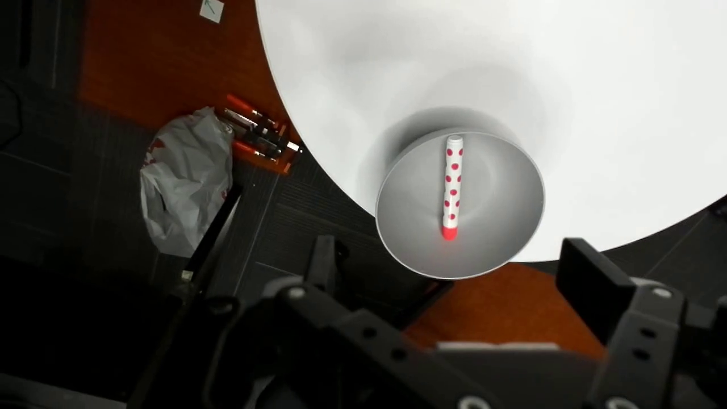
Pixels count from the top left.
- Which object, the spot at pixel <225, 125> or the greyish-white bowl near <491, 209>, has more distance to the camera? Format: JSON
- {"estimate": "spot at pixel <225, 125>"}
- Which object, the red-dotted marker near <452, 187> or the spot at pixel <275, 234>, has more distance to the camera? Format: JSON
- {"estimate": "spot at pixel <275, 234>"}
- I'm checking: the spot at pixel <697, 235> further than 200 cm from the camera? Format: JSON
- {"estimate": false}
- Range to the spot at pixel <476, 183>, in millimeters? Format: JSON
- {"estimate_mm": 479}
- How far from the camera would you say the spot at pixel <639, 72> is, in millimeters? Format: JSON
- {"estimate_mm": 422}
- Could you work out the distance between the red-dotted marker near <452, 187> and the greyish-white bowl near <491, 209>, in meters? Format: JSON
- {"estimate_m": 0.067}
